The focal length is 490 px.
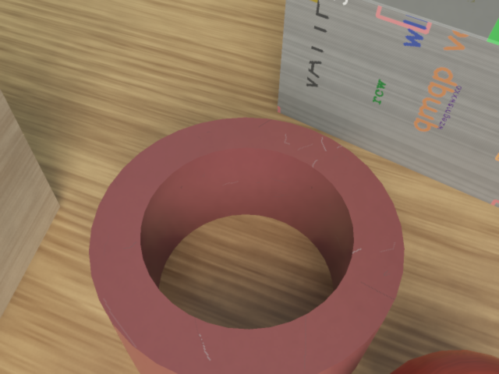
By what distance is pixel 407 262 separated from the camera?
221mm

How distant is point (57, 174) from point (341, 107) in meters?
0.150

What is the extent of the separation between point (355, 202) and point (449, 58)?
0.244ft

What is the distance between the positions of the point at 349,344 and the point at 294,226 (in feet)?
0.286

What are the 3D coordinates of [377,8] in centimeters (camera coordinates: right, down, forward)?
(5.3, -7.4, 20.1)

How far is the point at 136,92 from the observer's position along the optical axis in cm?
28.8

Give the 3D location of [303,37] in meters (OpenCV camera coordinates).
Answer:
(0.026, -0.071, 0.232)

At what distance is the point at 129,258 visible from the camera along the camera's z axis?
166 mm

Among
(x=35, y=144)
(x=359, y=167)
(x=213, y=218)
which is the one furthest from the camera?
(x=35, y=144)

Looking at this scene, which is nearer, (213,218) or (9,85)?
(213,218)

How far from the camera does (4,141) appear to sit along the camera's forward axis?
0.184 meters

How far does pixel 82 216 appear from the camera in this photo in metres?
0.234

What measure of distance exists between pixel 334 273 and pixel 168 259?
0.074 meters

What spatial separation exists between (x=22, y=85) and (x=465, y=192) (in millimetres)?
256

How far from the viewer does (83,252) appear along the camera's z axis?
222 mm

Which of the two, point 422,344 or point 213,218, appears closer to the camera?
point 422,344

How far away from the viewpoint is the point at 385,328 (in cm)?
20.2

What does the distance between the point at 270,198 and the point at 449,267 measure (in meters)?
0.087

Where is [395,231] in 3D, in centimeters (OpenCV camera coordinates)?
(5.2, 1.6, 17.4)

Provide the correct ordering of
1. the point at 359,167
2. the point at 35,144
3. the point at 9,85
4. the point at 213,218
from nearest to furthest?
1. the point at 359,167
2. the point at 213,218
3. the point at 35,144
4. the point at 9,85

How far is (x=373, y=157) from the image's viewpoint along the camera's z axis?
0.259 metres

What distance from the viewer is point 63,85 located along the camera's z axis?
291 millimetres
